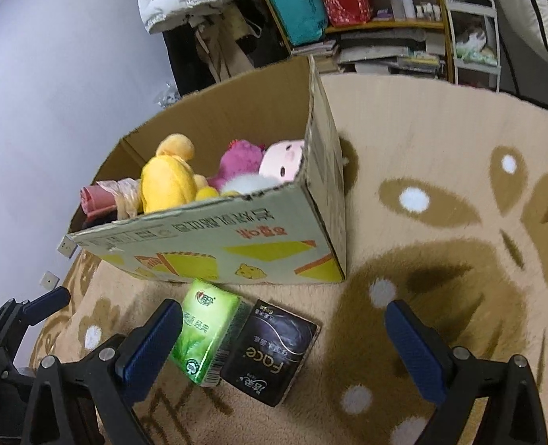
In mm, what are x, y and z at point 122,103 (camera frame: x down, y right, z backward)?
(-586, -744, -933)

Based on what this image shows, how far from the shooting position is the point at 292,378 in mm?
135

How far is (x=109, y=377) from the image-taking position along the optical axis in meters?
0.05

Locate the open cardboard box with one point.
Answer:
[221,245]

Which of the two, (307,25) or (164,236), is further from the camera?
(307,25)

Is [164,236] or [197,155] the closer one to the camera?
[164,236]

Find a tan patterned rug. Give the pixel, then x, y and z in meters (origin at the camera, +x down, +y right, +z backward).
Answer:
[444, 135], at (-0.099, 0.186, -0.212)

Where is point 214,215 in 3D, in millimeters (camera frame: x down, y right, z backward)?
(-3, -27, -109)

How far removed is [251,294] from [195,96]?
0.19 metres

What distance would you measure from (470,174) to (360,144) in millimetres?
123

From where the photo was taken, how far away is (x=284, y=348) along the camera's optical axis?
14.3 centimetres

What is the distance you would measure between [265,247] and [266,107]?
0.461 feet

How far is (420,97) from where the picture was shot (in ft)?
0.89

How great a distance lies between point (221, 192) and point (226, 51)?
3.510ft

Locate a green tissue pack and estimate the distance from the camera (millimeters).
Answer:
[205, 337], 157 millimeters

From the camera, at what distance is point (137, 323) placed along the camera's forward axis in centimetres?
22.6

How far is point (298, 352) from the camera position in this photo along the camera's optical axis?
14.0 centimetres

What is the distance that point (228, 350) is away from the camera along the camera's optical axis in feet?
0.52

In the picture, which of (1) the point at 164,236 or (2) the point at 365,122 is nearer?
(1) the point at 164,236

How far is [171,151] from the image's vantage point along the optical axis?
181 millimetres
